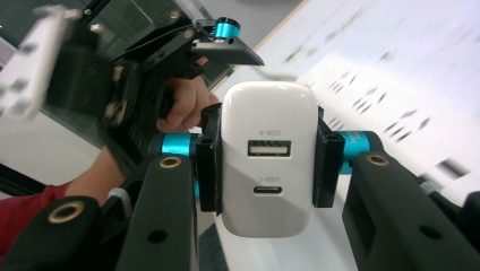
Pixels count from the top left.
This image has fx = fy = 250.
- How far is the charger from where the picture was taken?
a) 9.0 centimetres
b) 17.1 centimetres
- a
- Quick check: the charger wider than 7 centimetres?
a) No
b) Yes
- a
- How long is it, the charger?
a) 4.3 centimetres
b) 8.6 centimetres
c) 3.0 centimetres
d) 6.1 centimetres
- d
